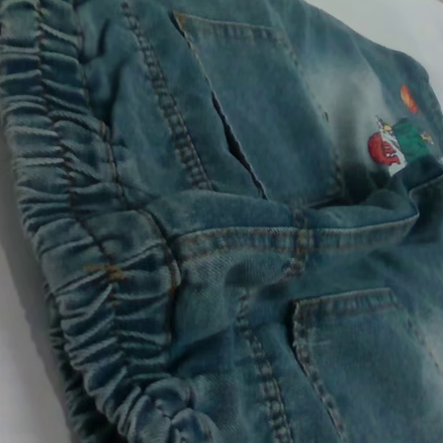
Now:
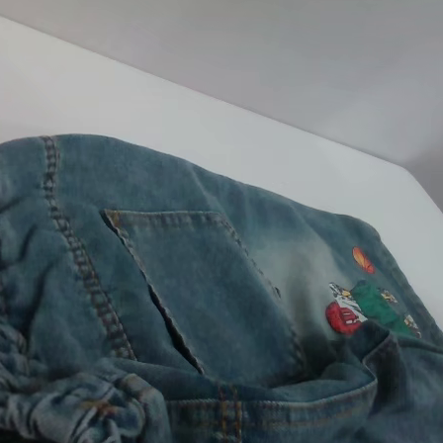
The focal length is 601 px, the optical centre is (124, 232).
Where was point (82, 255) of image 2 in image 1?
[151, 56]
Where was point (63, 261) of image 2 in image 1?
[134, 60]
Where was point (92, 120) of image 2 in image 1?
out of view
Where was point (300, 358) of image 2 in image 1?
[339, 179]
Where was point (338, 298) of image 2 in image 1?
[381, 131]
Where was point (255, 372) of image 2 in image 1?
[298, 186]
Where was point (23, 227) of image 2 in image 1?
[99, 21]
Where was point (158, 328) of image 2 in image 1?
[218, 134]
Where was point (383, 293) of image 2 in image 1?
[422, 133]
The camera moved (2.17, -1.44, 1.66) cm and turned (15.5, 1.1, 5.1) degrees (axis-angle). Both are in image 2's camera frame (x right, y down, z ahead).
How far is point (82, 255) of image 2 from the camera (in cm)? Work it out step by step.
Same point in image 1: (151, 56)
Lens distortion: small
Without the rotation = (151, 56) rotated by (-15.5, -1.1, -5.1) degrees = (131, 222)
Disparity in x = 131 - 82 = 49 px
Pixels from centre = 131 - 124 = 7 px
Depth = (focal length · move right - pixels from centre · move ahead) / disparity = (601 · 2.17 - 7 · 1.66) / 49 = (1304.17 - 11.62) / 49 = 1292.55 / 49 = 26.4 cm
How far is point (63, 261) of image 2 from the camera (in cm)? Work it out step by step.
Same point in image 1: (134, 60)
Lens distortion: small
Without the rotation = (134, 60) rotated by (-15.5, -1.1, -5.1) degrees = (115, 227)
Disparity in x = 115 - 63 = 52 px
Pixels from centre = 115 - 124 = -9 px
Depth = (focal length · move right - pixels from centre · move ahead) / disparity = (601 · 2.17 - (-9) · 1.66) / 52 = (1304.17 - (-14.94)) / 52 = 1319.11 / 52 = 25.4 cm
